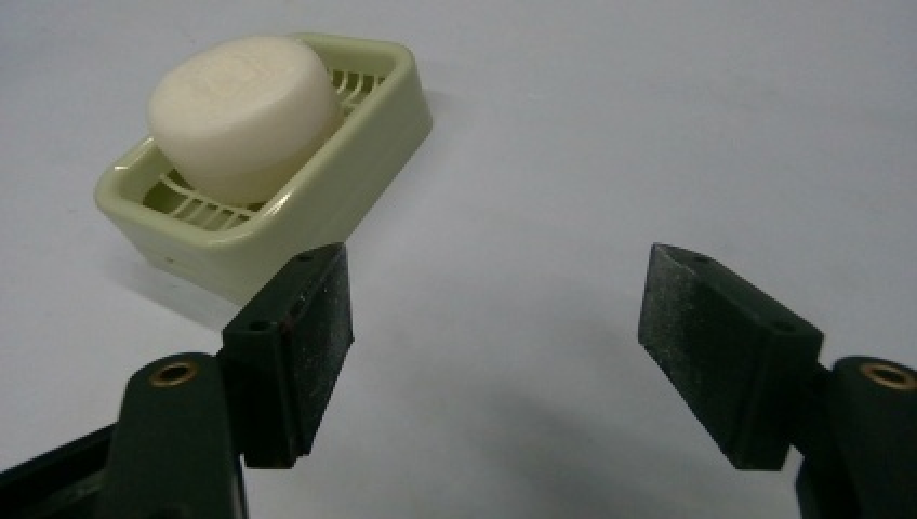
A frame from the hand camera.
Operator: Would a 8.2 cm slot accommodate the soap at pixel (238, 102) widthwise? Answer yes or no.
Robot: yes
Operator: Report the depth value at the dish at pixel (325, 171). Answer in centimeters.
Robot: Its depth is about 16.1 cm.
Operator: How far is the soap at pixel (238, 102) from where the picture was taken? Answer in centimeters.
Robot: That's 15.3 cm.
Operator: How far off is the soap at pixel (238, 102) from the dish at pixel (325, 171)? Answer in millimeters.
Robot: Straight line: 35 mm.
